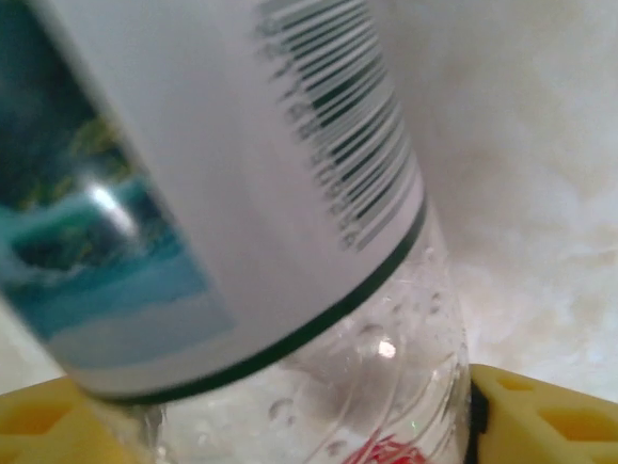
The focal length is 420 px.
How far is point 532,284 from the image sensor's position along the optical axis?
127 mm

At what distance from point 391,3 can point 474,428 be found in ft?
0.30

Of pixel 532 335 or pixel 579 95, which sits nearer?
pixel 579 95

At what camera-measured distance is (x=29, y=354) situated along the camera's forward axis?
0.355ft

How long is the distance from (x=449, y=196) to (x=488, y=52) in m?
0.04

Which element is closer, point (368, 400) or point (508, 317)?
point (368, 400)

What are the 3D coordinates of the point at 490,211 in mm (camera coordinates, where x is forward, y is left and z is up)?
(115, -50, 6)

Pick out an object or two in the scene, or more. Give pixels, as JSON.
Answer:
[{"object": "clear plastic bottle", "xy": [289, 184]}]

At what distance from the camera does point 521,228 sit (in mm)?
119

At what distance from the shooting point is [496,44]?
0.10 metres

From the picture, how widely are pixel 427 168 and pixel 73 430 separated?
0.09 metres

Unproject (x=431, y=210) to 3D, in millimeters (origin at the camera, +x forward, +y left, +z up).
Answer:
(108, -32, 5)

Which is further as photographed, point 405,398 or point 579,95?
point 579,95

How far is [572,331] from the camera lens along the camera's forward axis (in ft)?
0.45

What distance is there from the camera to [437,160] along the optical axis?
0.11 m

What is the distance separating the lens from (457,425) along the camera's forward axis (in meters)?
0.07

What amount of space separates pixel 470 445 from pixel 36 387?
0.08 meters

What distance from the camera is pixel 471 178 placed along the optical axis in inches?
4.33
